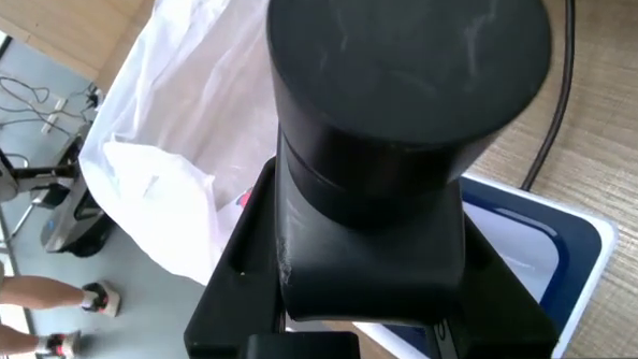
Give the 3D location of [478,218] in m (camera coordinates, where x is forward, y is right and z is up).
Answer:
(0.173, 0.078, -0.019)

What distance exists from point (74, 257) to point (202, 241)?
2.206 meters

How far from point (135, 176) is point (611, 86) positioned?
361 millimetres

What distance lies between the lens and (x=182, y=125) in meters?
0.387

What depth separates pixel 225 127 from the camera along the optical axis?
401 millimetres

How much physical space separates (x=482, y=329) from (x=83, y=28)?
0.777 metres

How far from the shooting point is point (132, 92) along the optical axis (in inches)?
13.41

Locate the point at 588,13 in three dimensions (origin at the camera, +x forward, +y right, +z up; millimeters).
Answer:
(241, 184, 114)

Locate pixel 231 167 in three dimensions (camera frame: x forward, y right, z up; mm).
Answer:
(381, -96, 13)

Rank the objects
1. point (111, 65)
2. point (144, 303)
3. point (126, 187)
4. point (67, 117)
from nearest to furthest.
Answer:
point (126, 187)
point (111, 65)
point (144, 303)
point (67, 117)

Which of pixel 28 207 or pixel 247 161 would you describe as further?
pixel 28 207

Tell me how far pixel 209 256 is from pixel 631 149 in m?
0.273

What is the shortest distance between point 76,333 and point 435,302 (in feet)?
7.129

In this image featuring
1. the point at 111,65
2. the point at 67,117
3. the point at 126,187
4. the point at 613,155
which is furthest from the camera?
the point at 67,117

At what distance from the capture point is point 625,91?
0.216 meters

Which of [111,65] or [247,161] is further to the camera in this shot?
[111,65]

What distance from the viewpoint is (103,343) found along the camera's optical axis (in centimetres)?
161.2

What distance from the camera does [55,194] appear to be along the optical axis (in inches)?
71.39

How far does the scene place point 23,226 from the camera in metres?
2.464

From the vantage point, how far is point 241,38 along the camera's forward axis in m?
0.364

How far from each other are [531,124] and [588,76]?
44 millimetres

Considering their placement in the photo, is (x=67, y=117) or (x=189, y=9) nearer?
(x=189, y=9)

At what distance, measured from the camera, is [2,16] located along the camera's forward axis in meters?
0.547
